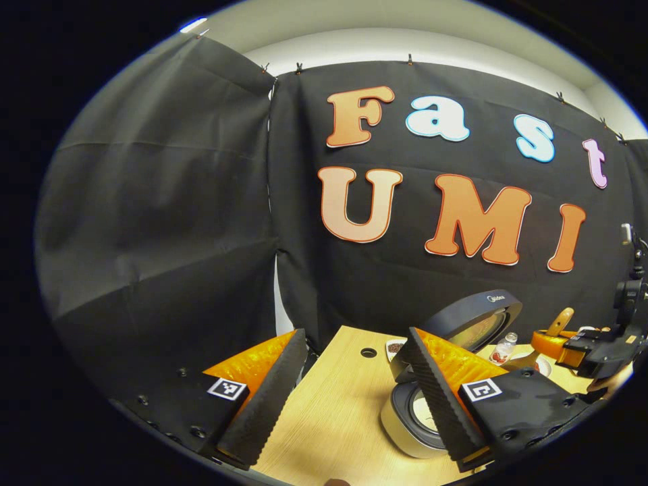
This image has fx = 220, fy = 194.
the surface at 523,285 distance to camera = 52.4 cm
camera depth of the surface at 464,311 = 21.4 cm
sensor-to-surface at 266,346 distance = 12.1 cm
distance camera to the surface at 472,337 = 28.4 cm
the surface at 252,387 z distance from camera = 7.6 cm
